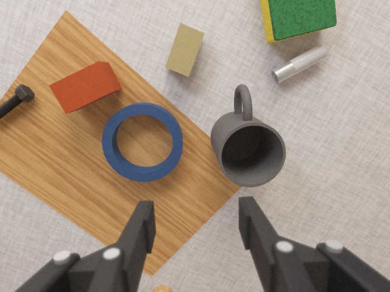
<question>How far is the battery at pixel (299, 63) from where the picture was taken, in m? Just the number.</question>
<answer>0.319</answer>
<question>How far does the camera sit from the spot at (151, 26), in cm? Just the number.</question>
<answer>31.9</answer>
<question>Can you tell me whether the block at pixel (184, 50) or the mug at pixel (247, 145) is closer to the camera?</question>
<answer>block</answer>
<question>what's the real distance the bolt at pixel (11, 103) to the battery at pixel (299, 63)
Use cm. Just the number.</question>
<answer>35.3</answer>
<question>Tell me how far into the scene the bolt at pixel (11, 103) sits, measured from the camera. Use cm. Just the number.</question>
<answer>32.0</answer>
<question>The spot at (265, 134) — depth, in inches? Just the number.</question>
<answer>13.0</answer>
